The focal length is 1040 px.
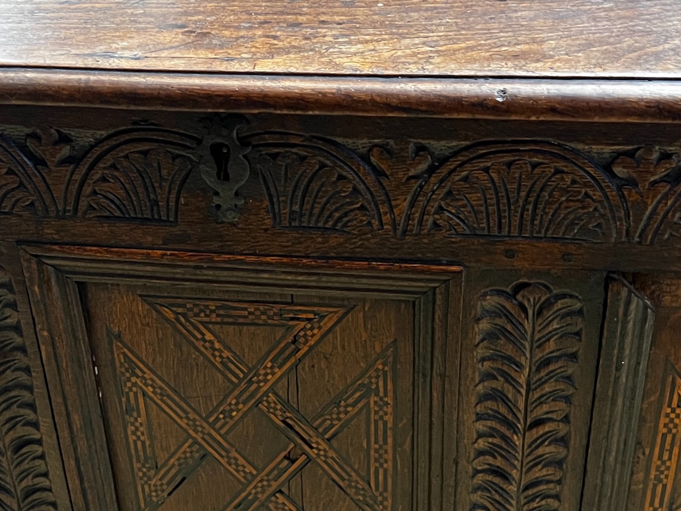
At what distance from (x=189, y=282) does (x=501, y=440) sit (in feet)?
1.24

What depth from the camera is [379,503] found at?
1.20m

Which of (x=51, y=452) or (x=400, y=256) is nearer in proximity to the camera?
(x=400, y=256)

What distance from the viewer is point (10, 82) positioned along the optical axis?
37.5 inches

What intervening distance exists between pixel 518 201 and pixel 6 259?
21.2 inches

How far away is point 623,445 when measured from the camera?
1105 millimetres

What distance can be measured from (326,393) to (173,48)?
40 cm

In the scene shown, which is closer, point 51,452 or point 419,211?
point 419,211

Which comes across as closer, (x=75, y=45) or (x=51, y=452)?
(x=75, y=45)

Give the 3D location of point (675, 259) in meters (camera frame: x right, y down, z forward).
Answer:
(0.32, 0.00, 0.99)

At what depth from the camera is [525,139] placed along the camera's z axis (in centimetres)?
95

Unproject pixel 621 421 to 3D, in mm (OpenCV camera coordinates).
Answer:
(297, 175, 1087)

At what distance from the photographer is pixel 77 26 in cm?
105

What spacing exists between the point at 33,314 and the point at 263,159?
12.9 inches

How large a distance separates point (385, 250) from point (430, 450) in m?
0.26

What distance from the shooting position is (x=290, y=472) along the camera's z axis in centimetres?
119

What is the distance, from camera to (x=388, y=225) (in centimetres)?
102

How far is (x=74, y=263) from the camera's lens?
1.09 meters

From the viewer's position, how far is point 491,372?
1086 mm

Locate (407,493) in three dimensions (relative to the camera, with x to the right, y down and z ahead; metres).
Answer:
(0.08, 0.28, 1.19)

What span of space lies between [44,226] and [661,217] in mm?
610
